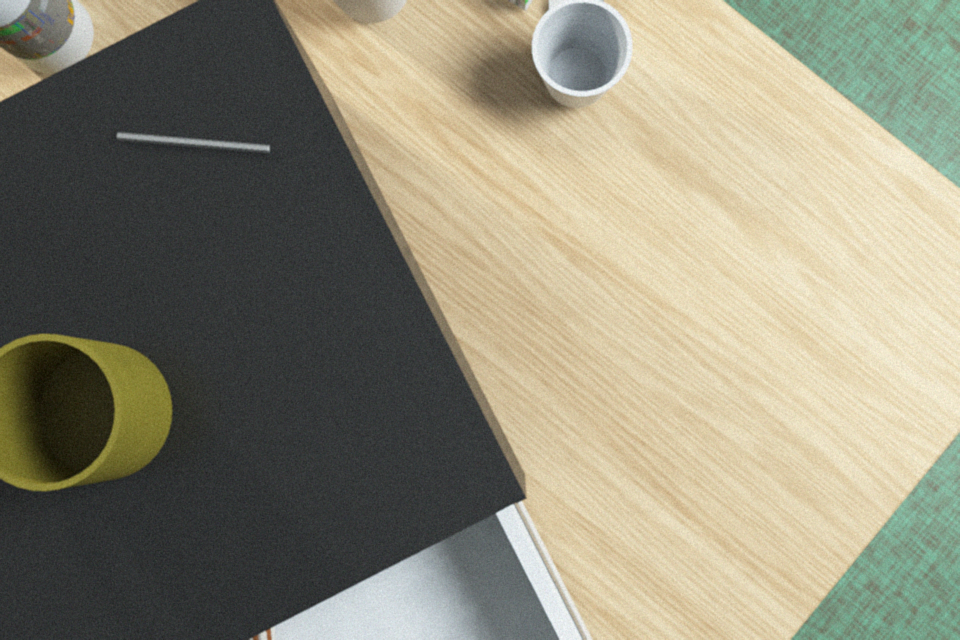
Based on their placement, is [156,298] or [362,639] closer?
[156,298]

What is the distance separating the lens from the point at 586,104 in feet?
3.021

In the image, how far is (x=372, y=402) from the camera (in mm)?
675

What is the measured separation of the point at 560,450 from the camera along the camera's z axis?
922 mm

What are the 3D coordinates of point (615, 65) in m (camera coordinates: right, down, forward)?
(0.094, -0.176, 0.900)

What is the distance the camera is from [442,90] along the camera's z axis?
37.09 inches

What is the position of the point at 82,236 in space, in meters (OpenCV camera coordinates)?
(-0.209, -0.044, 0.686)

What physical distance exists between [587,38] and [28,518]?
1.631 feet

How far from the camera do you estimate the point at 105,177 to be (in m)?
0.687

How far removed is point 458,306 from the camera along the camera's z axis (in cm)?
93.1

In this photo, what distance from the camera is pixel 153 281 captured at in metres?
0.683

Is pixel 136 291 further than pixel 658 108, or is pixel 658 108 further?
pixel 658 108

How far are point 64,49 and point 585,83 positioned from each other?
37.0 cm

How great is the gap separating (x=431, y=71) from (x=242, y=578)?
1.392ft

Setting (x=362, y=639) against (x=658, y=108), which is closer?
(x=362, y=639)

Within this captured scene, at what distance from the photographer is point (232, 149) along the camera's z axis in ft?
2.244

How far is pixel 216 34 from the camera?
69.1 centimetres

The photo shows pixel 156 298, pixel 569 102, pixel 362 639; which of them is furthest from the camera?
pixel 569 102

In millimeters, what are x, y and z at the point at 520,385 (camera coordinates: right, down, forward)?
(29, 47, 926)

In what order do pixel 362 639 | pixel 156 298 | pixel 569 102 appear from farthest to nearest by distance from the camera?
pixel 569 102 → pixel 362 639 → pixel 156 298

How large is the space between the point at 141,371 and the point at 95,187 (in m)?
0.110

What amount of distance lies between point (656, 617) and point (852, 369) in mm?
223

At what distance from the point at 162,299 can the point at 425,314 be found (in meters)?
0.138
